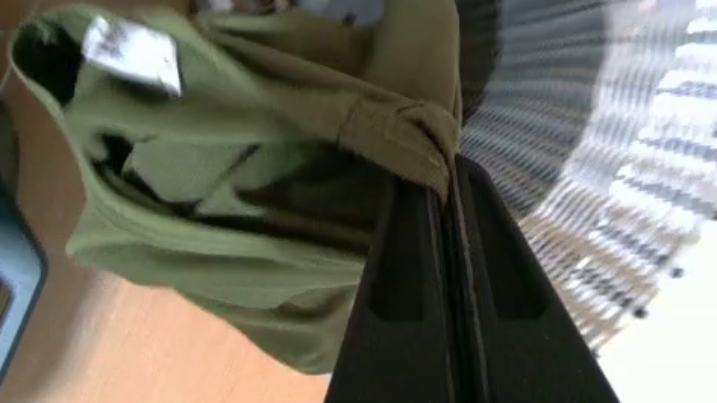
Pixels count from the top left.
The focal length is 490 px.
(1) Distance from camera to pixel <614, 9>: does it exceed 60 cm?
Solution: No
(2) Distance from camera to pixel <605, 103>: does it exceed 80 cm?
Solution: No
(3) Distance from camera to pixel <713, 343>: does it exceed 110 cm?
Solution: No
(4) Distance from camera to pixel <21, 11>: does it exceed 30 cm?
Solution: Yes
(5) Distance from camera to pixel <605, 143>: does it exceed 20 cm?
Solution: Yes
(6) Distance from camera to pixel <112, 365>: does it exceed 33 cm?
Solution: Yes
